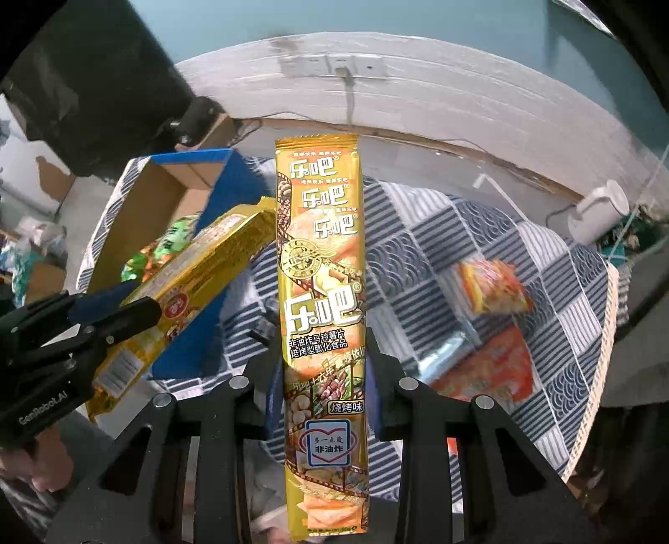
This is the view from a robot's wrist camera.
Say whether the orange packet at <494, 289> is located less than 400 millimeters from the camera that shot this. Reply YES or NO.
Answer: YES
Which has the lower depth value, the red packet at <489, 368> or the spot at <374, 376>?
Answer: The spot at <374, 376> is closer to the camera.
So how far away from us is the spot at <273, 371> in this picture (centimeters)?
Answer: 8.6 centimeters.
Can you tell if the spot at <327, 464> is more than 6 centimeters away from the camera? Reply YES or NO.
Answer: YES
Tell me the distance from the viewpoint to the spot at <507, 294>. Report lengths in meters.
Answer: Depth: 0.246 meters.
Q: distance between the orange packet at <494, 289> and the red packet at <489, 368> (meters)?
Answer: My estimate is 0.095 meters.
